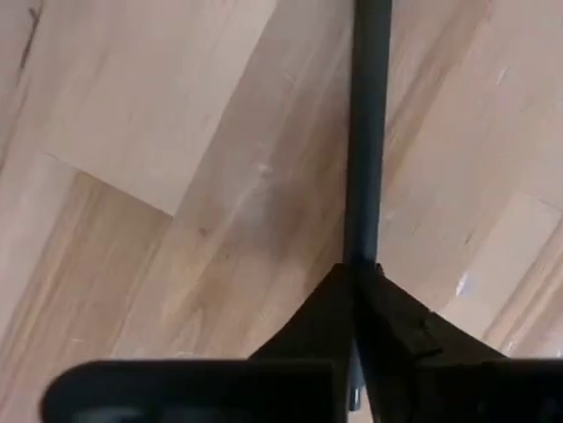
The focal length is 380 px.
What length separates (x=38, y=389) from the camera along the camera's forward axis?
12.7 cm

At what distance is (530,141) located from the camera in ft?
0.342

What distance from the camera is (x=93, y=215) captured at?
0.116m

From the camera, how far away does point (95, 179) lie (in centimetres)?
11.5

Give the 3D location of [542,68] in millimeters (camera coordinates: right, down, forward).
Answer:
(75, -41, 101)

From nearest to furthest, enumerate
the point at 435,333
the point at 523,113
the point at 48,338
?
the point at 435,333 → the point at 523,113 → the point at 48,338

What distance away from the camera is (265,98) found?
0.108 metres

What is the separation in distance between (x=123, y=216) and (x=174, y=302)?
0.097 feet

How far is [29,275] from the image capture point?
12.1cm

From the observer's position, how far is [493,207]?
0.354 ft

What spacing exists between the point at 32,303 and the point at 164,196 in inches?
2.09

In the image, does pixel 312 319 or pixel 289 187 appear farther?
pixel 289 187

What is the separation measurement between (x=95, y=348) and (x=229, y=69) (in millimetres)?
94

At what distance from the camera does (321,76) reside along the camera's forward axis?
10.6 centimetres

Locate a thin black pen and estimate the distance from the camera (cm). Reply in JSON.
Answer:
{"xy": [366, 131], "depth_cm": 10.4}

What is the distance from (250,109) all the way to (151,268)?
5.5cm

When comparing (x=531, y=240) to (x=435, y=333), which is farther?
(x=531, y=240)

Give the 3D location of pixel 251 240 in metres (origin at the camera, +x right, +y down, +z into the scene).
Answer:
(-0.009, 0.009, 0.114)
